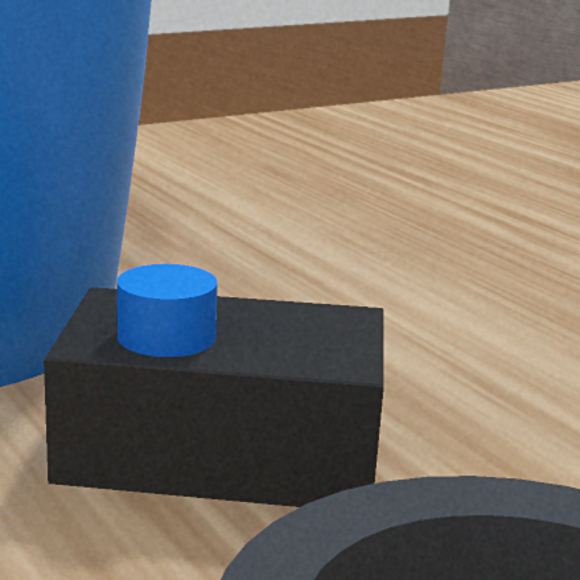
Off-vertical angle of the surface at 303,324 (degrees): 90
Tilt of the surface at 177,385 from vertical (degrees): 0
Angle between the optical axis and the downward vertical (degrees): 69
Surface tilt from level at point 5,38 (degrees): 85
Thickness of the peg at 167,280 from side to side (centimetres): 2.3
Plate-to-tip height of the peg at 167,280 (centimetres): 1.4
